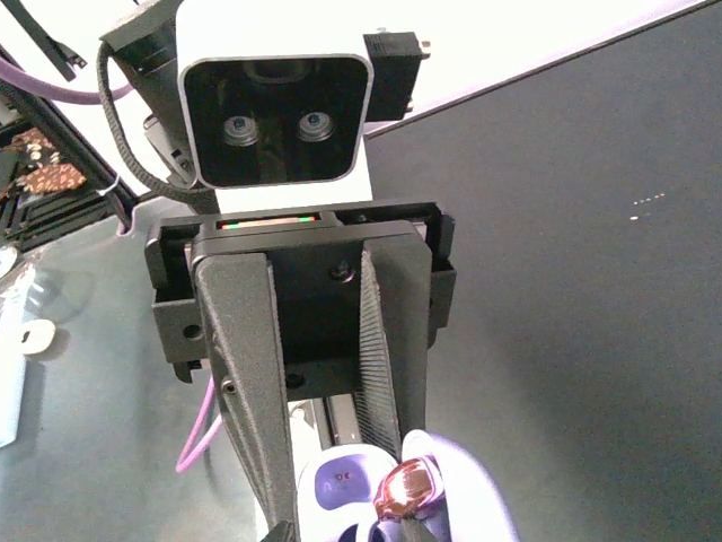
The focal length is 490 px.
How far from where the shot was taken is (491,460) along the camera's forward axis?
1.353 ft

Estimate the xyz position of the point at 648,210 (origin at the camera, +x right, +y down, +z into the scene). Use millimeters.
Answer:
(292, -62, 511)

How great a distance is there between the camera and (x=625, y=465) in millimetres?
386

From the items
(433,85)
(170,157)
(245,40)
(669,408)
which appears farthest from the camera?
(433,85)

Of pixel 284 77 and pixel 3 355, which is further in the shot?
pixel 3 355

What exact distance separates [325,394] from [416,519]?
68mm

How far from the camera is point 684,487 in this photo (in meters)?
0.369

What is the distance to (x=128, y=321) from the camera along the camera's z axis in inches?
24.15

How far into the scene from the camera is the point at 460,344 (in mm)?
479

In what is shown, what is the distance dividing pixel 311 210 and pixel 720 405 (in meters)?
0.399

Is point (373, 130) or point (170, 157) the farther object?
point (373, 130)

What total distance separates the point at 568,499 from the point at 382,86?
372 millimetres

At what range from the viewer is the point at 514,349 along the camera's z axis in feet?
1.517

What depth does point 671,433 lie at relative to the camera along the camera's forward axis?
391 mm

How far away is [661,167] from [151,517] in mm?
634

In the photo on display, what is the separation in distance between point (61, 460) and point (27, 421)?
86 mm

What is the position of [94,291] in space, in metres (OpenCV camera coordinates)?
(-0.373, 0.029, 0.661)

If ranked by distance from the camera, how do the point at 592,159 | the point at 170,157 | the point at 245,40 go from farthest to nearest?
the point at 592,159 > the point at 170,157 > the point at 245,40

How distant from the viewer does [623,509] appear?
0.370 meters

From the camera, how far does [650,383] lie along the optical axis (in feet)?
1.364

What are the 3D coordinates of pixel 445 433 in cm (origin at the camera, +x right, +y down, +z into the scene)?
(7.4, 14.3, 43.4)

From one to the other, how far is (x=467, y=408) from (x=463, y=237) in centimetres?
19.5
